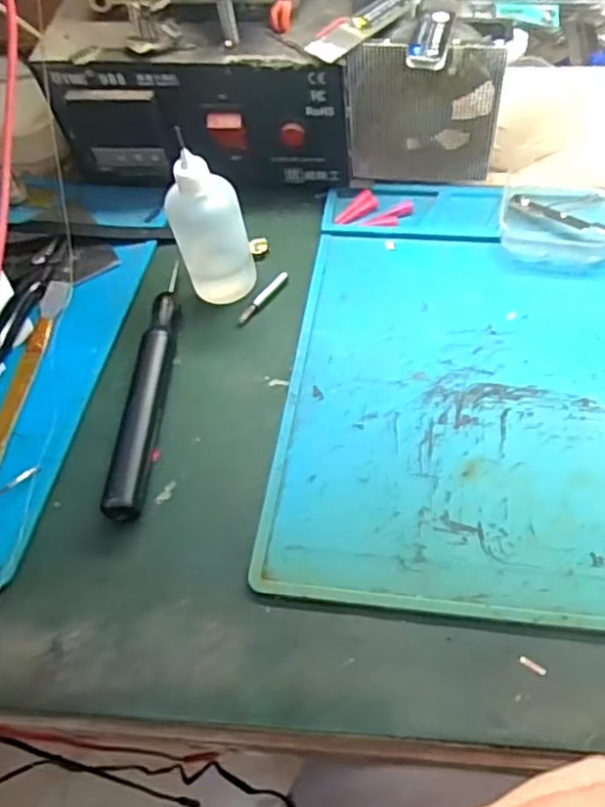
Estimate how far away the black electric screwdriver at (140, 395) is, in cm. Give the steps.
Edge pixels: (179, 265), (115, 521)
Real span parallel to the image plane ≈ 13.0 cm
Span in the image = √((179 - 115)² + (521 - 265)²) = 264 px
Focal length ≈ 670 px
Distance = focal length · real span / span in the image = 670 · 13.0 / 264 = 33.0 cm
